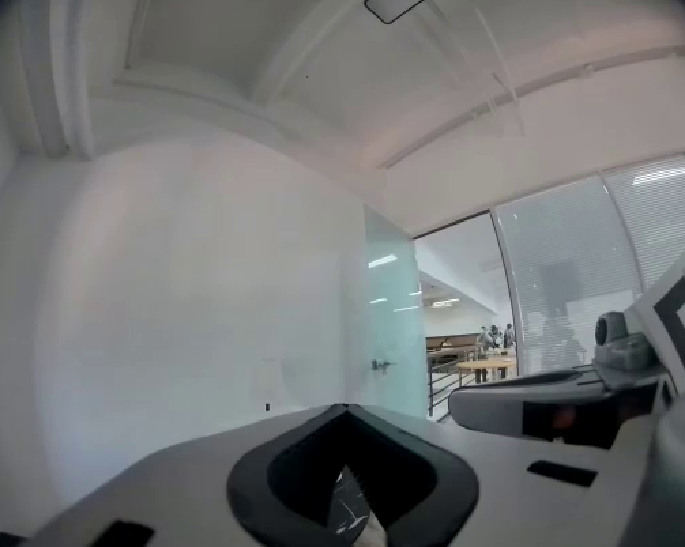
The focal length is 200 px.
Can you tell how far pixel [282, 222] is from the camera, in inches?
53.0

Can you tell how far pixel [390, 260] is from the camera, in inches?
76.0

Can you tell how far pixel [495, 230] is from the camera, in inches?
68.8

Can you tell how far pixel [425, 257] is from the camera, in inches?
113.7

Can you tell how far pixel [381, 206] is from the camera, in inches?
102.4

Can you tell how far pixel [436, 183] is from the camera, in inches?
90.0

